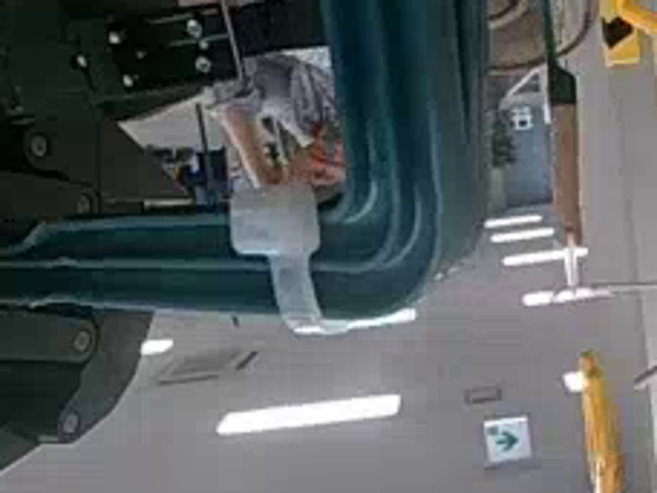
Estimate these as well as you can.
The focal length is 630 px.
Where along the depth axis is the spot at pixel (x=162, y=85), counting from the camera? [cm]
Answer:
23.8 centimeters
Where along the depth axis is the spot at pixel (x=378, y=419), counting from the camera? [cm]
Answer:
339.2 centimeters
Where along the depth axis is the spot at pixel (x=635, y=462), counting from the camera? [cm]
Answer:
220.6 centimeters
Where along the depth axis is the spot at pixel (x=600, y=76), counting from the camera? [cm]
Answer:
205.8 centimeters
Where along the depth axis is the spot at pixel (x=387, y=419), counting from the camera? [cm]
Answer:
337.4 centimeters
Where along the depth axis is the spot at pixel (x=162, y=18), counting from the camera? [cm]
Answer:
22.6 centimeters
